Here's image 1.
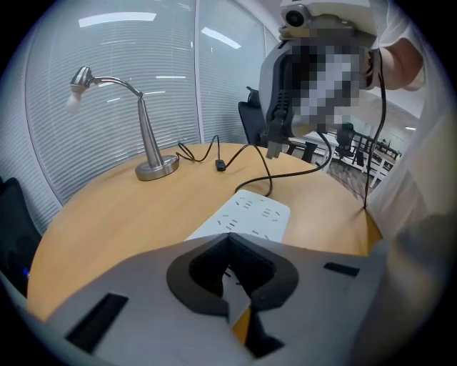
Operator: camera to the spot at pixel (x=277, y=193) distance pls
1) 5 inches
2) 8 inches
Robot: 2
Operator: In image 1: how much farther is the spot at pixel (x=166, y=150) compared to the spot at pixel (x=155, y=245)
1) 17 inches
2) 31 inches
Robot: 1
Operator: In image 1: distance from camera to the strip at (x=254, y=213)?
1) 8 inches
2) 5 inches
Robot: 2
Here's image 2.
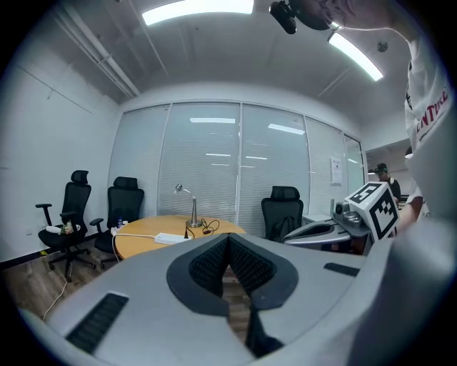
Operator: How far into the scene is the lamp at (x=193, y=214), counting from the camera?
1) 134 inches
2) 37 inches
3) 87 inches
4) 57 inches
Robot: 2
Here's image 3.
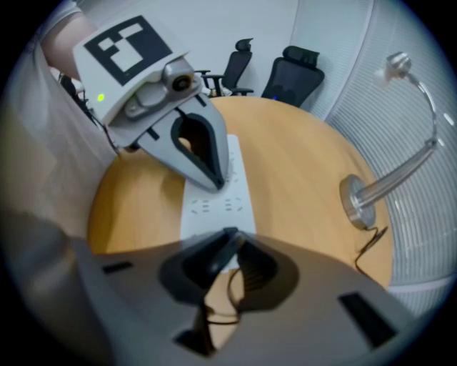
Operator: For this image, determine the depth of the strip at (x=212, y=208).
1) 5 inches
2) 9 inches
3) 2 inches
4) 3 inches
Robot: 1
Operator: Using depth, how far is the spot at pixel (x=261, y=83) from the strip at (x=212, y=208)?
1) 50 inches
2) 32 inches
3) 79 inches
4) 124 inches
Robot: 3
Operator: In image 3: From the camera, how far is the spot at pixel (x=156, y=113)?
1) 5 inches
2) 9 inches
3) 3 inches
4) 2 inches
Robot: 3
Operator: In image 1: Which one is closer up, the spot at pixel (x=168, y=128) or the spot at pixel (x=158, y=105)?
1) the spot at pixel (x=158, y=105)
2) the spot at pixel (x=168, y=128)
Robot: 1
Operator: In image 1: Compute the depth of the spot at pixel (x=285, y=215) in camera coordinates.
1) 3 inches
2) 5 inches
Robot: 2
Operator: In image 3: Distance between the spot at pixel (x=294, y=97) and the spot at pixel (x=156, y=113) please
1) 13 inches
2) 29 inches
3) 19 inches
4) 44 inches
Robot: 4
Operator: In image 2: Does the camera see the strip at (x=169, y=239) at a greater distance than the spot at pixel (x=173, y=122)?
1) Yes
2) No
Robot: 2
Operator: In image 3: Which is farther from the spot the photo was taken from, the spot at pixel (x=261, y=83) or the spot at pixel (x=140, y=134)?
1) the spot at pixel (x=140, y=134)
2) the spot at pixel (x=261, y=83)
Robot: 2
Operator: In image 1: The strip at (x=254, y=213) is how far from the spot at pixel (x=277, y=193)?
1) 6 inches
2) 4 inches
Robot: 2
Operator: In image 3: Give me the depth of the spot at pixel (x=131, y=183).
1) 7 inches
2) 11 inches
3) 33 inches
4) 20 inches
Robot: 1
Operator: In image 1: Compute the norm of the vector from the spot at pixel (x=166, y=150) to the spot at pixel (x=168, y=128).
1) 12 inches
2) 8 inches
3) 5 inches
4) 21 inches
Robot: 2
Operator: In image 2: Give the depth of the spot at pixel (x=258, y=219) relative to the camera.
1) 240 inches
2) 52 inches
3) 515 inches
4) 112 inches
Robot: 2
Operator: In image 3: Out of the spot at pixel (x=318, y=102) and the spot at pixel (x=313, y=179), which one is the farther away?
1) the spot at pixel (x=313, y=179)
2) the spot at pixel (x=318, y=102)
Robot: 2
